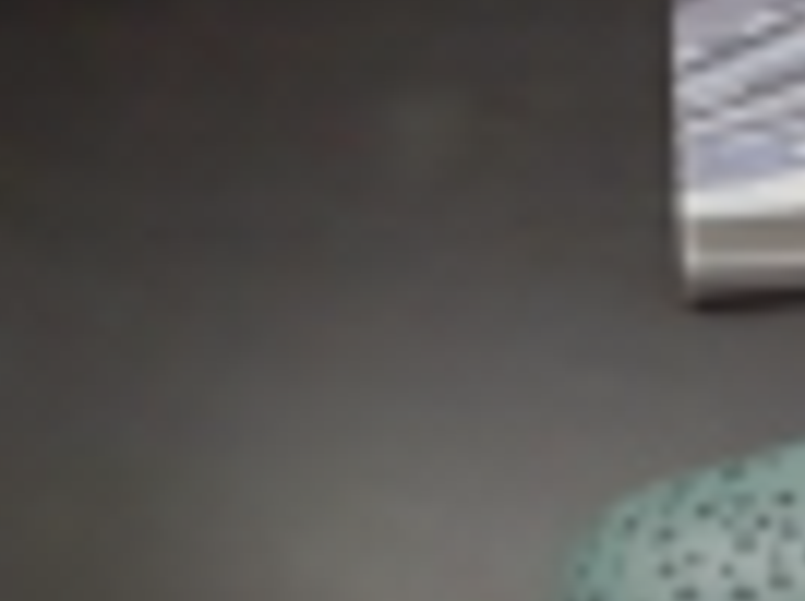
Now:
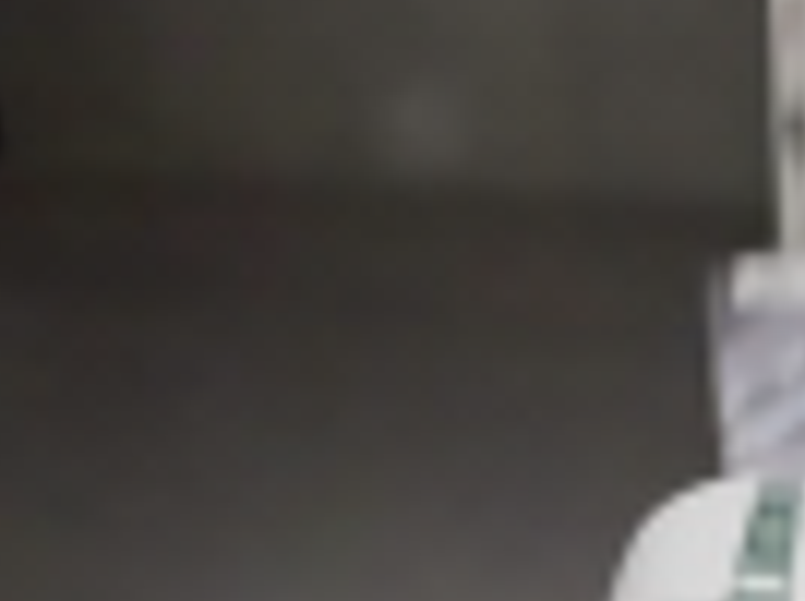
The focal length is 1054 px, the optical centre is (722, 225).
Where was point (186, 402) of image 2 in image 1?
[118, 93]
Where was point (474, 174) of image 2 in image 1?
out of view
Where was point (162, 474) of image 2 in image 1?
[82, 159]
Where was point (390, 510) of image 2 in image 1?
[310, 173]
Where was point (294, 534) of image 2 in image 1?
[206, 201]
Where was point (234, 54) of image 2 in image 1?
out of view
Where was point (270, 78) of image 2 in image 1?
out of view
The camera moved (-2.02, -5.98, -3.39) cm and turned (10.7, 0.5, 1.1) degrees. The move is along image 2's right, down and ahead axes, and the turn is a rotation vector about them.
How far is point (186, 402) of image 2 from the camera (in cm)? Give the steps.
In image 1: (118, 93)
Lens distortion: too large to triangulate
Depth ≈ 44.4 cm
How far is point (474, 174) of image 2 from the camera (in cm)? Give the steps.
In image 1: out of view, so can't triangulate
Depth ≈ 66.0 cm
